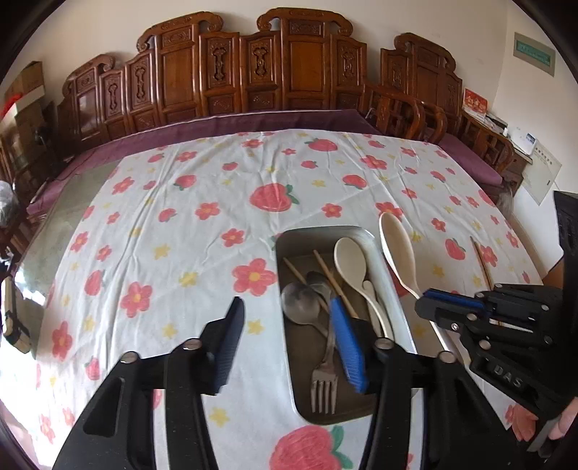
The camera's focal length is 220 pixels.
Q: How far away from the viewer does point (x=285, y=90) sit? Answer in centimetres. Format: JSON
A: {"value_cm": 98.1}
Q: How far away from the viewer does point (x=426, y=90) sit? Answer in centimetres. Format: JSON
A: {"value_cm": 96.4}
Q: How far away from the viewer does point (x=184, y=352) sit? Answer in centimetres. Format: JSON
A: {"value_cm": 7.1}
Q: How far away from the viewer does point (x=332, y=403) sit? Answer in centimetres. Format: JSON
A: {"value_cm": 18.5}
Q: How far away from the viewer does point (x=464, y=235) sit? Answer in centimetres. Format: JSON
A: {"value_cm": 34.4}
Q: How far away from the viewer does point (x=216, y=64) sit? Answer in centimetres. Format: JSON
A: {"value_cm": 83.6}
